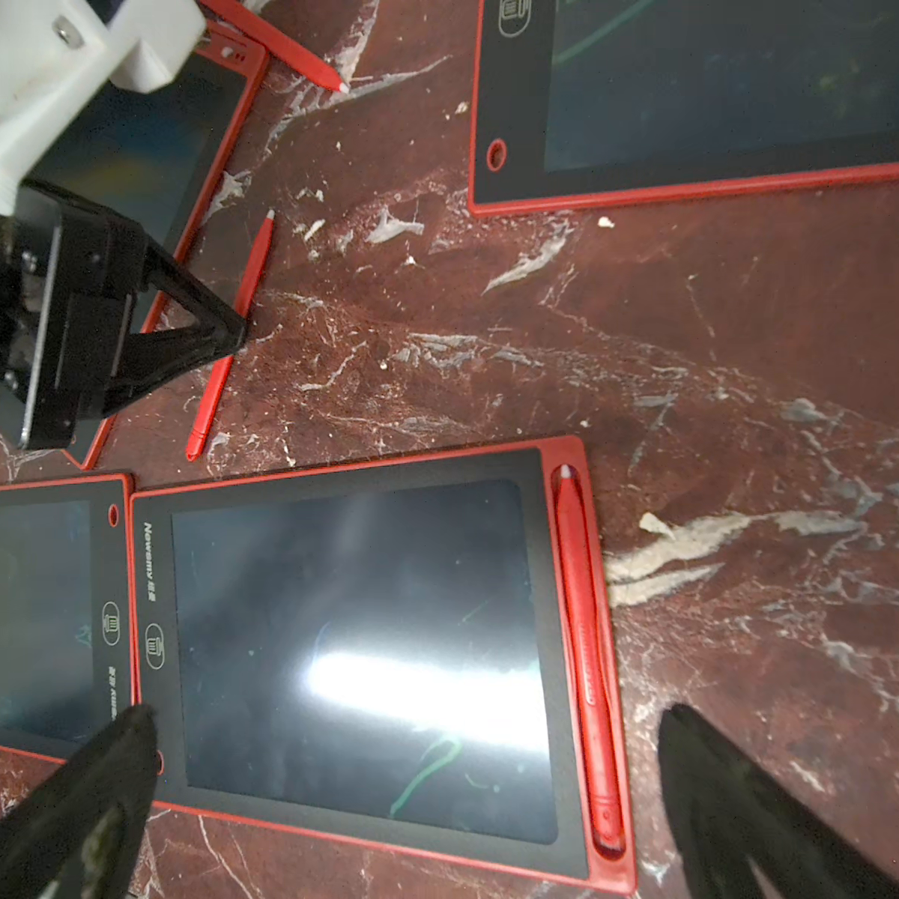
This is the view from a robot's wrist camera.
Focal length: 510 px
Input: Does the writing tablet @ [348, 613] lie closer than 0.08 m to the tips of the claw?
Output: no
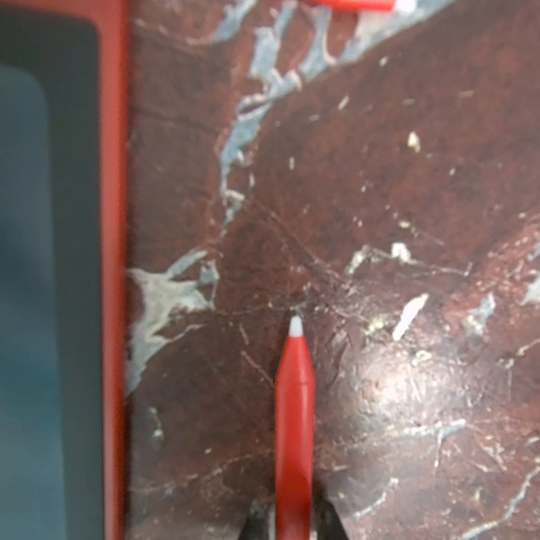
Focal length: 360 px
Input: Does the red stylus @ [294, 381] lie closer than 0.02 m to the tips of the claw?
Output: no
